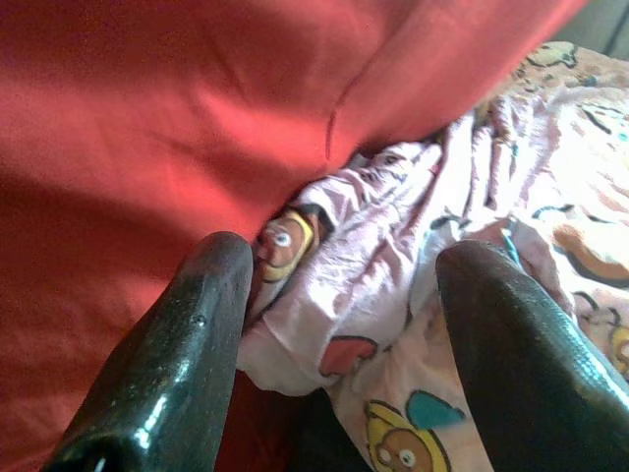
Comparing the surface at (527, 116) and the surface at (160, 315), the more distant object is the surface at (527, 116).
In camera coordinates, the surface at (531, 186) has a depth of 59.0 centimeters.
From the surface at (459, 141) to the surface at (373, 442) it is 42.1 centimeters.
